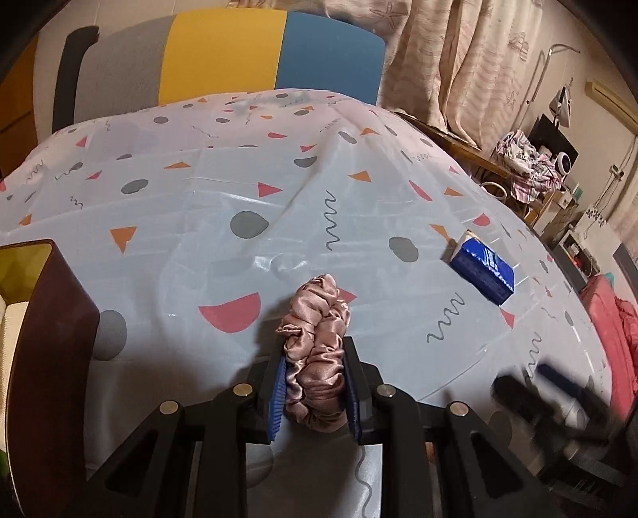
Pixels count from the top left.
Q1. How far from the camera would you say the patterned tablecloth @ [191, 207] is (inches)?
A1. approx. 7 in

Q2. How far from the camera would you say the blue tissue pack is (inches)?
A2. approx. 8 in

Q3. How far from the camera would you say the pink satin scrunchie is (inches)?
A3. approx. 5 in

